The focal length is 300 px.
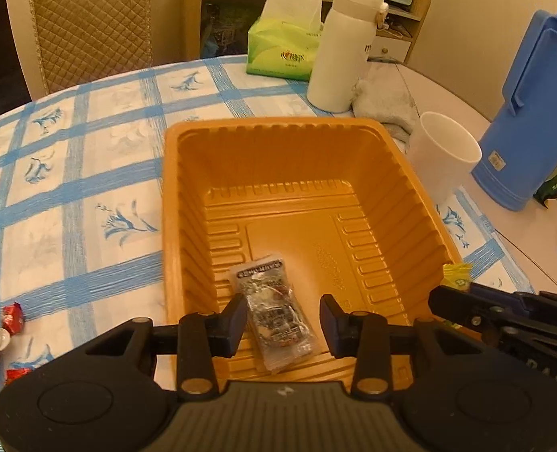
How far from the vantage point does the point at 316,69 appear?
1.212 ft

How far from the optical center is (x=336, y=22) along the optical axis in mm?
301

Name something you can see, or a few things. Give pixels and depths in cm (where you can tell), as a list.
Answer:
- blue jug (549, 102)
- green tissue pack (280, 50): 40.0 cm
- silver snack packet (277, 319): 20.4 cm
- orange plastic tray (273, 124): 26.1 cm

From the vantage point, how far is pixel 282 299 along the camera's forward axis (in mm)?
213

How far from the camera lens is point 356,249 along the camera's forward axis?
0.275 metres

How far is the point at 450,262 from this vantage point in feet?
0.670

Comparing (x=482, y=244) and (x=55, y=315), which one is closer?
(x=55, y=315)

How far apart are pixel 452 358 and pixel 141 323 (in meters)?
0.096

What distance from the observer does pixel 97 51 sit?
0.759 m

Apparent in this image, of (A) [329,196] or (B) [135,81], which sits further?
(B) [135,81]

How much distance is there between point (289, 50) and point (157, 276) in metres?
0.371

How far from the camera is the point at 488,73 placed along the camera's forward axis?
0.758 m

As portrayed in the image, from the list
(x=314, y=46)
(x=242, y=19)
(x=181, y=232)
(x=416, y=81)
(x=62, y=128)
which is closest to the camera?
(x=181, y=232)

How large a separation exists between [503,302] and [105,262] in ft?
0.995

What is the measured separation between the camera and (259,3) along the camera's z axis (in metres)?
1.021

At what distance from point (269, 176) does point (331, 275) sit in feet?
0.378

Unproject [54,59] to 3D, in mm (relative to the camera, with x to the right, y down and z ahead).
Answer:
(-767, -568, 680)

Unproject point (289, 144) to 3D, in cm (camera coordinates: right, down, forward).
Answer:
(1.0, -7.8, 27.8)
